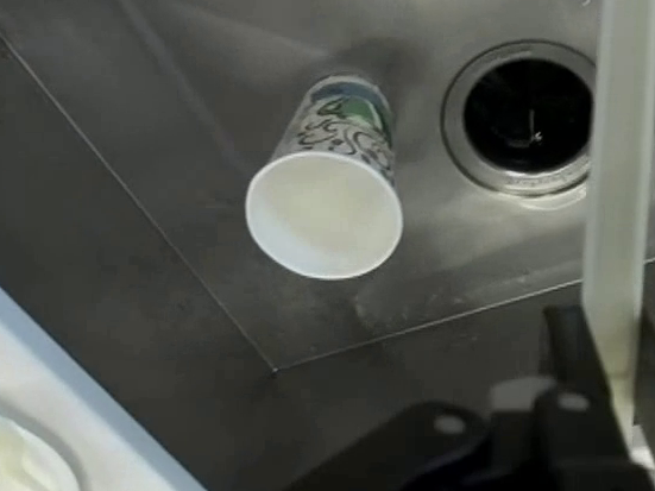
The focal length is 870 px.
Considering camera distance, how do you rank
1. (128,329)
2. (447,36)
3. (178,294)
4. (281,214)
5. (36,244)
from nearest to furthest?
1. (281,214)
2. (447,36)
3. (36,244)
4. (128,329)
5. (178,294)

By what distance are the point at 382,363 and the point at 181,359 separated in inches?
6.21

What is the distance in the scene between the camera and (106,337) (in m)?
0.615

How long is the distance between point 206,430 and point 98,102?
24.5 cm

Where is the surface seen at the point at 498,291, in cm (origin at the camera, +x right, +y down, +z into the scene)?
(13.3, 3.6, 66.2)

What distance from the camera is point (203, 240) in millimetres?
677

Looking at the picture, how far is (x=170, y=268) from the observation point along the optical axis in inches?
26.80

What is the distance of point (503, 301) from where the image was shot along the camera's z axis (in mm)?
668

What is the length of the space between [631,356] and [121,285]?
1.704 feet

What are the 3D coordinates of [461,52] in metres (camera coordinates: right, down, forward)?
(0.086, -0.122, 0.553)

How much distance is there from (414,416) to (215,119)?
0.509 m

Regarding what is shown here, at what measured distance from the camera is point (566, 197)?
60.2 centimetres

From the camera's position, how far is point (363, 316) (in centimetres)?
70.2

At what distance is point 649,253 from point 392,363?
0.222m

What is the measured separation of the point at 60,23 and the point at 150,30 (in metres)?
0.056

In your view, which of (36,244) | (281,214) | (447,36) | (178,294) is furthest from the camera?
(178,294)

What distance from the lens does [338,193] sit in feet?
1.634

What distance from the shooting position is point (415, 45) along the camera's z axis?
1.821 feet

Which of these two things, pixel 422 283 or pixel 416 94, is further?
pixel 422 283

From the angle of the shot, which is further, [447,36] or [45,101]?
[45,101]

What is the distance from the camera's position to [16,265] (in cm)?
58.4

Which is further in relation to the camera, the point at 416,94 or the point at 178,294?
the point at 178,294

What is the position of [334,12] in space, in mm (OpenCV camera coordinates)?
(6, -144, 551)
